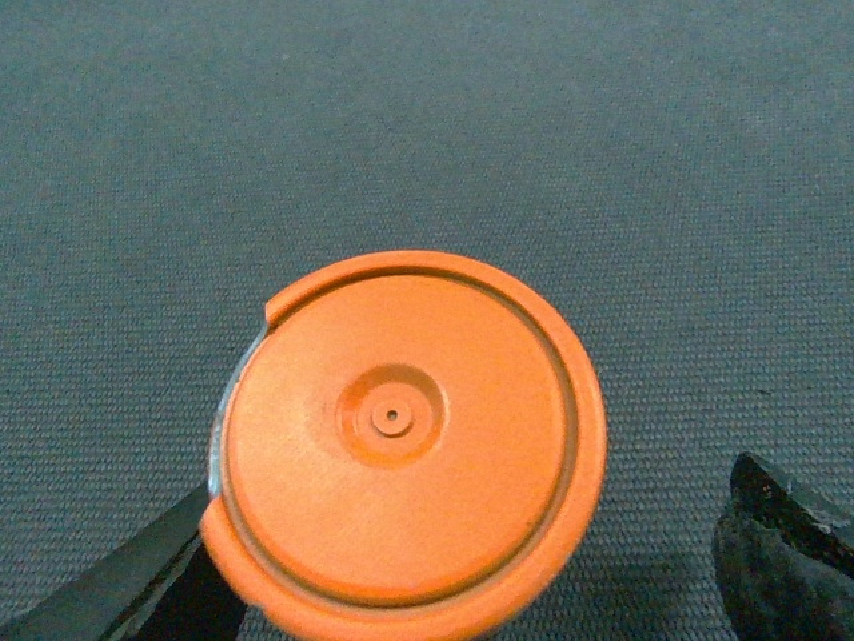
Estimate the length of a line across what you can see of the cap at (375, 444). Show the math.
Real size ≈ 5.3 cm
Opposite edges: (212, 440), (604, 452)
Apparent size = sqrt((604 - 212)^2 + (452 - 440)^2) = 392 px
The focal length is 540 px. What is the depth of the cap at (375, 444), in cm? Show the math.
Depth = focal length * real size / apparent size = 540 * 5.3 / 392 = 7.3 cm
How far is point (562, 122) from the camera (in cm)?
21.3
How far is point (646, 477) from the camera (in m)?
0.131
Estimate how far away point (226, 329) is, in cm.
16.4
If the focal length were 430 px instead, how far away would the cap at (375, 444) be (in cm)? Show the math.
Depth = focal length * real size / apparent size = 430 * 5.3 / 392 = 5.8 cm
